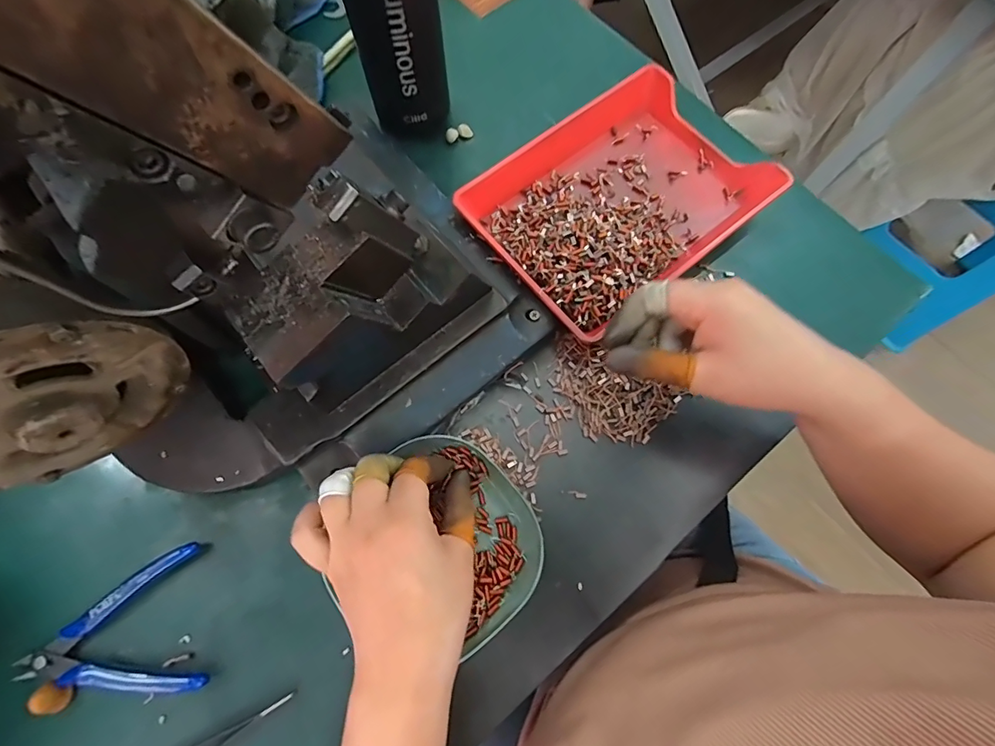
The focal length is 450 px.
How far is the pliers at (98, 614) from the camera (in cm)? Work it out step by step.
Opposite edges: (12, 679), (208, 679)
True span parallel to the image plane ≈ 13.0 cm
Span in the image = 208 - 12 = 196 px
Depth = focal length · true span / span in the image = 450 · 13.0 / 196 = 29.8 cm
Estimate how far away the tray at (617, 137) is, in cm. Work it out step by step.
Opposite edges: (567, 329), (779, 164)
True span parallel to the image plane ≈ 23.8 cm
Span in the image = √((779 - 567)² + (329 - 164)²) = 269 px
Depth = focal length · true span / span in the image = 450 · 23.8 / 269 = 39.8 cm
